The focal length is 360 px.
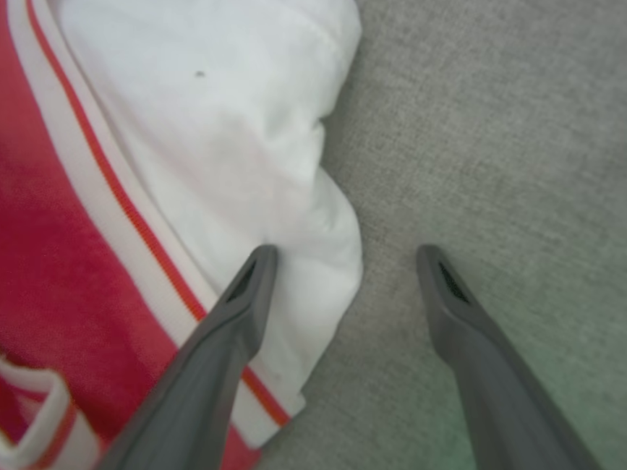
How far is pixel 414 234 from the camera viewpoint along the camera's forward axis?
9.3 cm

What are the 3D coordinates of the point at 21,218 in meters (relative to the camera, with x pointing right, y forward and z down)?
(-0.094, 0.118, -0.005)

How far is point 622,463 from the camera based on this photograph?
7.7 centimetres

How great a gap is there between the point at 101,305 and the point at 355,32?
10.9 cm

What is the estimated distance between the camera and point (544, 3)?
93 millimetres

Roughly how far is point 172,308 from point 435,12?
0.115m

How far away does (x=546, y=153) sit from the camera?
0.088m

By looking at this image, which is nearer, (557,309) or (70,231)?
(557,309)

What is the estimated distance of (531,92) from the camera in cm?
9.0

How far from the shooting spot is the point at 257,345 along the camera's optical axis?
0.086 metres

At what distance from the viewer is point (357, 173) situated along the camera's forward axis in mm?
98

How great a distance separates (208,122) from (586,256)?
10.0 cm

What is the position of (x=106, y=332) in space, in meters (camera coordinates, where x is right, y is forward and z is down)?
(-0.063, 0.111, 0.030)

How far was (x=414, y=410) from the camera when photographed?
8.9 centimetres

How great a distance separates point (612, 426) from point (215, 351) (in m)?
0.096

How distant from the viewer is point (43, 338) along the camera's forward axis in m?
0.116

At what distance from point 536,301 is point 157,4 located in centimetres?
13.1

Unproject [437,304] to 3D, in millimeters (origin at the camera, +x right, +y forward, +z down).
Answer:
(29, 80, 16)

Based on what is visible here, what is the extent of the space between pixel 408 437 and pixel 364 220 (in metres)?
0.058

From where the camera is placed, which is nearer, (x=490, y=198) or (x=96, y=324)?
(x=490, y=198)
